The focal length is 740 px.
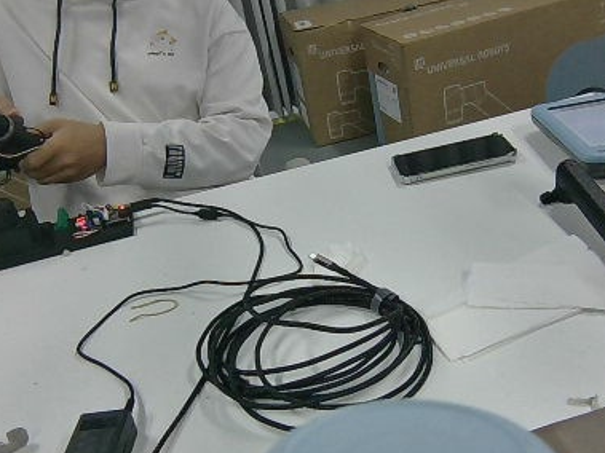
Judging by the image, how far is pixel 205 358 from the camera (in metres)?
0.744

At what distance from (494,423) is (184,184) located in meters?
1.180

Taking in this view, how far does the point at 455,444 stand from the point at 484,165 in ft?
2.970

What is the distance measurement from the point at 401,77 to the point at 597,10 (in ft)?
2.549

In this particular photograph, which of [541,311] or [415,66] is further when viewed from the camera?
[415,66]

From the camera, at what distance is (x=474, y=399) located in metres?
0.625

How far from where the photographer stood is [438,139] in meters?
1.097

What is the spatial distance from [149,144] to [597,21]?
204.3 centimetres

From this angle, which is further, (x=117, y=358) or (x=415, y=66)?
(x=415, y=66)

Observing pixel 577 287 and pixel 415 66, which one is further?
pixel 415 66

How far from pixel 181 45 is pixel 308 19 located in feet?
5.707

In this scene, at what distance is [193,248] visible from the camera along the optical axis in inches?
37.82

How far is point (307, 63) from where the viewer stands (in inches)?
114.16

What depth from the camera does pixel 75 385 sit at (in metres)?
0.754

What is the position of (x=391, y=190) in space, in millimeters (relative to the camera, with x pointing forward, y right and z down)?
(994, 120, -48)

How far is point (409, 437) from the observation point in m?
0.133

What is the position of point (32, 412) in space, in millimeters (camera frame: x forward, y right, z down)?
(728, -259, 180)

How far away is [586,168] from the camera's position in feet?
2.939

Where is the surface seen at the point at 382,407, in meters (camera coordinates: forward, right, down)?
(0.146, 0.016, 0.036)

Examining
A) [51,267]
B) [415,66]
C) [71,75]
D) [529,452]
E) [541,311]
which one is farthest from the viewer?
[415,66]

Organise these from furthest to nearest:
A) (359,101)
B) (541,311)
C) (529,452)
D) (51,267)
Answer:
(359,101)
(51,267)
(541,311)
(529,452)

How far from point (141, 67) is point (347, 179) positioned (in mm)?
481

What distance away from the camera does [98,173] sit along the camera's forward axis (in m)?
1.225
